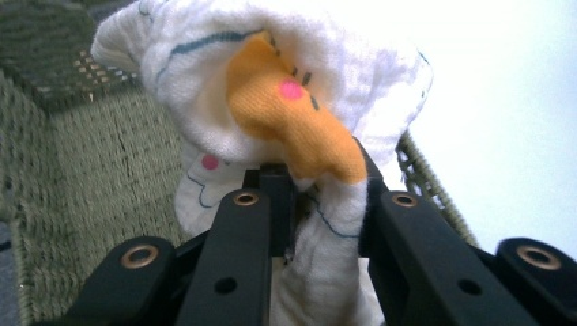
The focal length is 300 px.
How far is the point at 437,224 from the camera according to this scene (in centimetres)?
6.8

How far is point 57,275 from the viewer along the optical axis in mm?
220

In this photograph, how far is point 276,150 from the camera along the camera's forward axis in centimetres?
9.1

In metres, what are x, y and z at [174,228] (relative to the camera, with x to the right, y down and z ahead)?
(-0.103, 0.060, 0.268)

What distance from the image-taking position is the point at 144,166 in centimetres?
28.6

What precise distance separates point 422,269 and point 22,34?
1.039ft

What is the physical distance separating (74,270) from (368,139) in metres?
0.262

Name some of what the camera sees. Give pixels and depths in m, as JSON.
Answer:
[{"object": "basket wall", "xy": [87, 178], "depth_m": 0.278}, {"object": "cloth", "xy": [327, 224], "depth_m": 0.086}]

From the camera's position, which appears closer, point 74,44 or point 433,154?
point 74,44

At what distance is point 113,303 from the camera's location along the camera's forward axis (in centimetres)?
4.9

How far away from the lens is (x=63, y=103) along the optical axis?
30.1 cm

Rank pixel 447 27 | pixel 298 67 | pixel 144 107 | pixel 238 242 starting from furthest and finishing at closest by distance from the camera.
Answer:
1. pixel 447 27
2. pixel 144 107
3. pixel 298 67
4. pixel 238 242

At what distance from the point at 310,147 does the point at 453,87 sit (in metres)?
0.353

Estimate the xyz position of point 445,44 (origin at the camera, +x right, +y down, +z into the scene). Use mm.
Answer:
(206, -157, 385)

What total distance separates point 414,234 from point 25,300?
23.3cm

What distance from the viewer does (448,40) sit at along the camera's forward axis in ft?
1.272

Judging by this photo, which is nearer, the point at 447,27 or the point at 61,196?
the point at 61,196

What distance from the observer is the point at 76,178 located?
277mm
